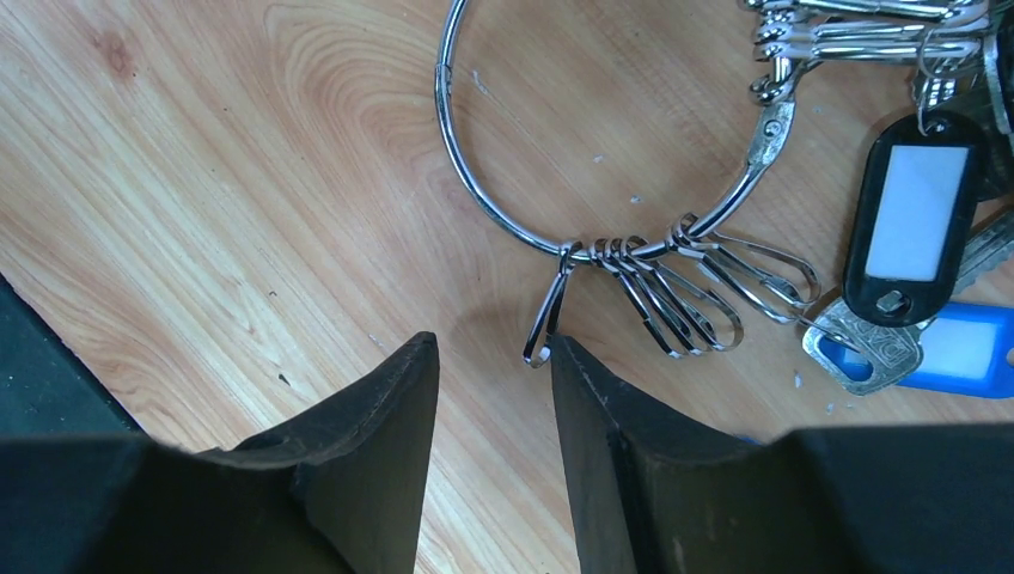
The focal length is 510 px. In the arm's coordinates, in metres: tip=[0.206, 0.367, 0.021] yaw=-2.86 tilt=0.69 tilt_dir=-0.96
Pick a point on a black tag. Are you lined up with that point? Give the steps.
Black tag: at (923, 179)
Going straight down, the gripper lands at: (489, 336)
Error right in the image ≈ 0.102 m
Error up in the image ≈ 0.048 m
Image right, in the arm's axes = (cos(yaw), sin(yaw)) = (cos(-2.86), sin(-2.86)) = (-0.961, -0.278)
Image up, in the arm's axes = (-sin(yaw), cos(yaw)) = (0.278, -0.961)
Move = error right × image right + error up × image up = 0.102 × (-0.961, -0.278) + 0.048 × (0.278, -0.961) = (-0.085, -0.074) m
New position = tip + move = (0.206, 0.367) + (-0.085, -0.074) = (0.121, 0.293) m
Length of the move = √((-0.085)² + (-0.074)²) = 0.113 m
Lined up (within 0.02 m)? 0.113 ≥ 0.02, so no
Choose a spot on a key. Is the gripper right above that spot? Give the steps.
Key: at (889, 347)
Going straight down, the gripper lands at: (489, 336)
Error right in the image ≈ 0.103 m
Error up in the image ≈ 0.008 m (measured parallel to the ground, though from here the point appears below the landing spot)
Image right, in the arm's axes = (cos(yaw), sin(yaw)) = (cos(-2.86), sin(-2.86)) = (-0.961, -0.278)
Image up, in the arm's axes = (-sin(yaw), cos(yaw)) = (0.278, -0.961)
Move = error right × image right + error up × image up = 0.103 × (-0.961, -0.278) + 0.008 × (0.278, -0.961) = (-0.097, -0.036) m
New position = tip + move = (0.206, 0.367) + (-0.097, -0.036) = (0.109, 0.331) m
Length of the move = √((-0.097)² + (-0.036)²) = 0.103 m
Lined up (within 0.02 m)? 0.103 ≥ 0.02, so no
